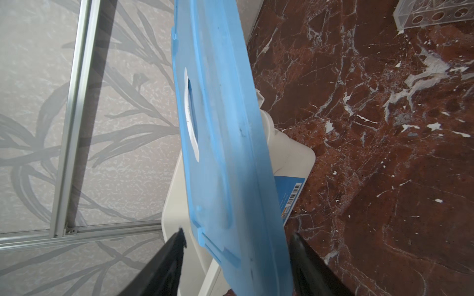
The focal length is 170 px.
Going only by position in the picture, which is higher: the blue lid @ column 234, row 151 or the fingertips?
the blue lid @ column 234, row 151
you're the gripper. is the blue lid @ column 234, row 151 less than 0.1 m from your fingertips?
yes
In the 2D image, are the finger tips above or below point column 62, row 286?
above
